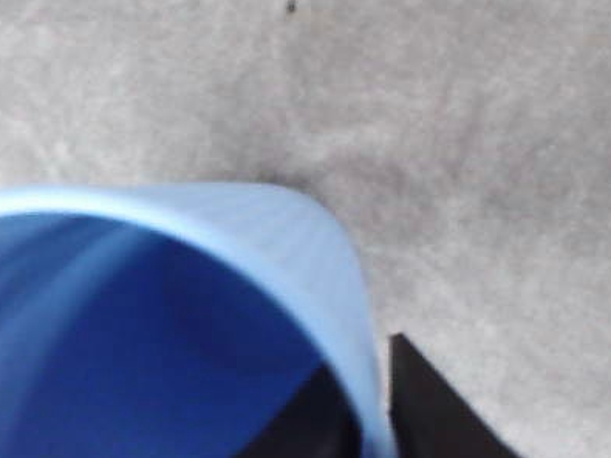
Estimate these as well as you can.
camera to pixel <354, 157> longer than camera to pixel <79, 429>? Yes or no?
yes
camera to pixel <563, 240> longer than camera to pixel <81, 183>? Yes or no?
no
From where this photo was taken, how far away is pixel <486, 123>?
0.177 m
